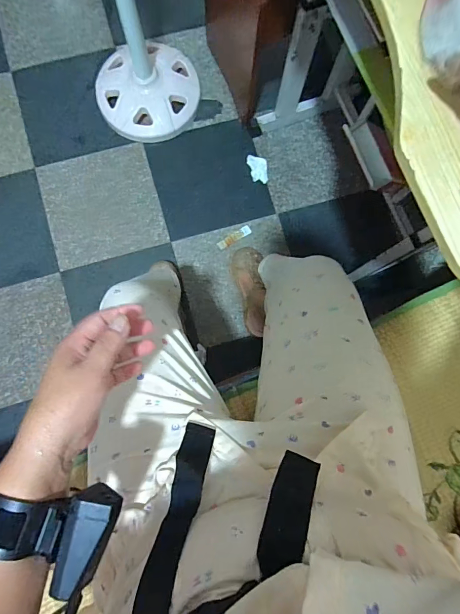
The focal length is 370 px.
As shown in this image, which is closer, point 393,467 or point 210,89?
point 393,467

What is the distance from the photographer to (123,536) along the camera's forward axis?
368 mm

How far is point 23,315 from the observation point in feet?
3.234

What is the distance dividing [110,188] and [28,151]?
258 millimetres

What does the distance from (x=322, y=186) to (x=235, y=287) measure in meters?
0.384

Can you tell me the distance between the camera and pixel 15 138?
105.5cm

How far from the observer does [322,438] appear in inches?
15.44

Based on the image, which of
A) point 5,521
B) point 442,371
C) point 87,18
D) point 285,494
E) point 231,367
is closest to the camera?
point 5,521

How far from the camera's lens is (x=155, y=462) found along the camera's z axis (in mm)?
394

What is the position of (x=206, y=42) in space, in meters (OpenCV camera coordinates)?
(-0.069, -0.782, 1.106)

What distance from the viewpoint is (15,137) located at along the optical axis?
1.055m

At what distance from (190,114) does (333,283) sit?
790 mm

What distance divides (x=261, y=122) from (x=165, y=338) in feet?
2.626

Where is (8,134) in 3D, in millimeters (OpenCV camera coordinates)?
(-624, -485, 1053)

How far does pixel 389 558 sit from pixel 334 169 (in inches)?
39.02

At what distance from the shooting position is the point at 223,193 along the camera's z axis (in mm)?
1046

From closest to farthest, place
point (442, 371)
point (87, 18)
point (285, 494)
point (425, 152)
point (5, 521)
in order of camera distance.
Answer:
point (5, 521), point (285, 494), point (425, 152), point (442, 371), point (87, 18)

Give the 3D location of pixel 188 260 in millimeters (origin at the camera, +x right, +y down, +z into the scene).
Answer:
(-113, -126, 1010)

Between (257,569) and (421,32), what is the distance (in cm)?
51.6

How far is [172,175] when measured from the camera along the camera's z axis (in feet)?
3.457

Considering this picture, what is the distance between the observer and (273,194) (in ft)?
3.445

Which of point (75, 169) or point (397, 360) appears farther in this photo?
point (75, 169)

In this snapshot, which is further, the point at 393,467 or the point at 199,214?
the point at 199,214
